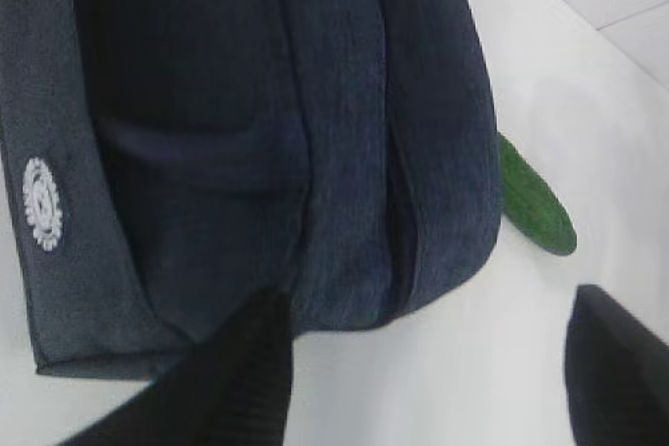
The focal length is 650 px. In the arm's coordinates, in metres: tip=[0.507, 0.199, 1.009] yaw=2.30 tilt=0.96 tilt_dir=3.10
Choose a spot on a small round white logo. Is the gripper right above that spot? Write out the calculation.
Small round white logo: at (39, 187)
Where the gripper would land: (121, 332)
Gap right in the picture ≈ -0.020 m
Gap up in the picture ≈ 0.051 m
Picture right, in the arm's axes = (cos(yaw), sin(yaw)) = (cos(2.30), sin(2.30)) = (-0.666, 0.746)
Picture up, in the arm's axes = (-sin(yaw), cos(yaw)) = (-0.746, -0.666)
Move = gap right × picture right + gap up × picture up = -0.020 × (-0.666, 0.746) + 0.051 × (-0.746, -0.666) = (-0.025, -0.049) m
New position = tip + move = (0.507, 0.199) + (-0.025, -0.049) = (0.482, 0.150) m
Distance to move = √((-0.025)² + (-0.049)²) = 0.055 m
Lined up (within 0.02 m)? 0.055 ≥ 0.02, so no
